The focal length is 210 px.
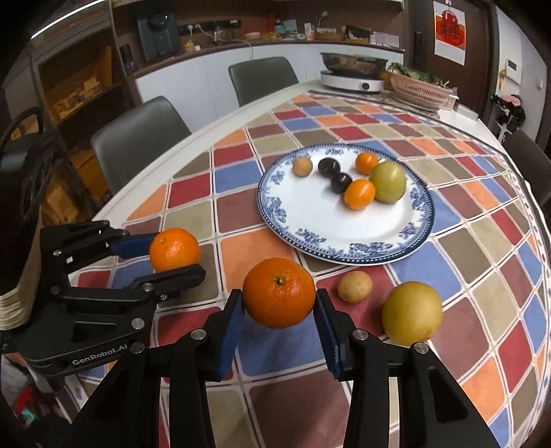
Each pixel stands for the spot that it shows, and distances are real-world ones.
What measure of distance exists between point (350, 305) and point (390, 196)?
0.430 ft

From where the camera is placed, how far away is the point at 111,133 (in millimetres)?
523

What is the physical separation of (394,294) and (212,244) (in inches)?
7.11

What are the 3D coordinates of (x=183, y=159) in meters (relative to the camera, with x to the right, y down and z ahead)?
(-0.183, -0.150, 0.361)

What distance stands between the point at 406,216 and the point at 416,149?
0.214 m

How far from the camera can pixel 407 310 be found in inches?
4.58

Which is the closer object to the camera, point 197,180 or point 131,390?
point 131,390

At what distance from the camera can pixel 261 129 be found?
405 mm

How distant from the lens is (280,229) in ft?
0.676

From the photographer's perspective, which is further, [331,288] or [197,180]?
[197,180]

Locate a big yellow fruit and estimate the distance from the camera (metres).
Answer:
(411,313), 0.114 metres

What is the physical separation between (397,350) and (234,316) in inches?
2.99

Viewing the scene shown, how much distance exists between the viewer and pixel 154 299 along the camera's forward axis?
10.3cm

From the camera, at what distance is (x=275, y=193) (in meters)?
0.247

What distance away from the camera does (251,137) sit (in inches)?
14.99

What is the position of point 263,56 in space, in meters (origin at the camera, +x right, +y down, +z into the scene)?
(-0.100, -1.214, 1.037)

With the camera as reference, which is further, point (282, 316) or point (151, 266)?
point (151, 266)

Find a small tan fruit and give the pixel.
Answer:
(354, 286)

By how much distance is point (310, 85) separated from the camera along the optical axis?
683mm
